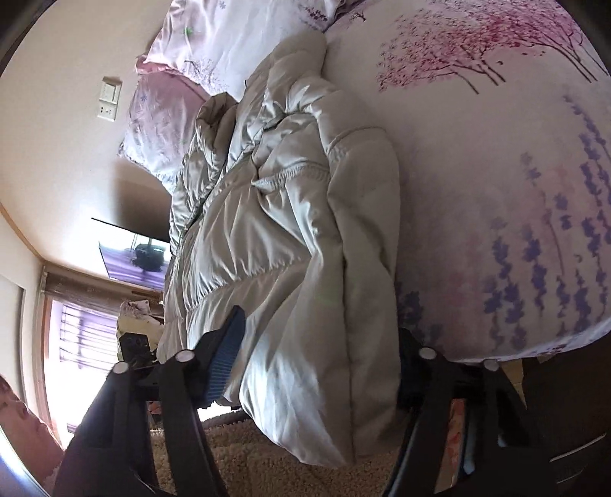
What's the camera depth reading for the point at (x=297, y=201)? Answer: Roughly 11.3 cm
What's the camera depth reading for the point at (x=468, y=120)? Answer: Roughly 9.0 cm
What's the camera depth reading for the point at (x=423, y=69)? Answer: Roughly 11.9 cm
What's the camera depth reading for the point at (x=397, y=410)? Answer: Roughly 6.8 cm
What's the camera depth reading for the point at (x=499, y=264)? Answer: Roughly 7.0 cm
What's the camera depth reading for the point at (x=265, y=311)? Answer: Roughly 11.3 cm
Checking: how far is the point at (x=310, y=58) from my camera right now? Answer: Roughly 19.7 cm
Measure the point at (x=310, y=58) to the point at (x=265, y=311), straight line. Answer: Roughly 26.2 cm
